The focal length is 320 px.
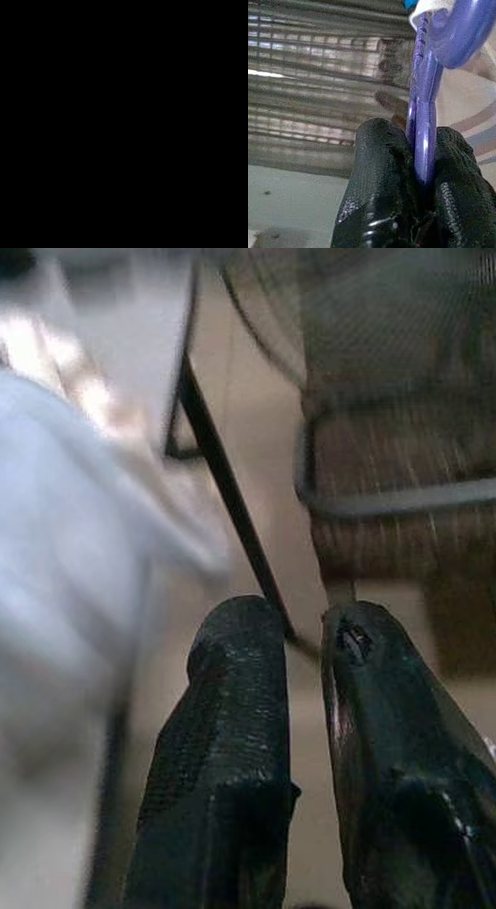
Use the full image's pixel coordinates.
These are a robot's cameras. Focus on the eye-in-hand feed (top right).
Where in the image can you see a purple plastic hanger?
[465,22]

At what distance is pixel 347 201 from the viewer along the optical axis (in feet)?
0.21

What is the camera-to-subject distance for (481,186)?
65 mm

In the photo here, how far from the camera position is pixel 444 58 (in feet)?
0.19

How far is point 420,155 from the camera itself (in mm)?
71

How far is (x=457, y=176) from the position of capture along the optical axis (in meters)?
0.07

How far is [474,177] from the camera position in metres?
0.07

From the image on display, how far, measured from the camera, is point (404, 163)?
0.224 feet

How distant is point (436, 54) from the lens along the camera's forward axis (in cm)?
6.1
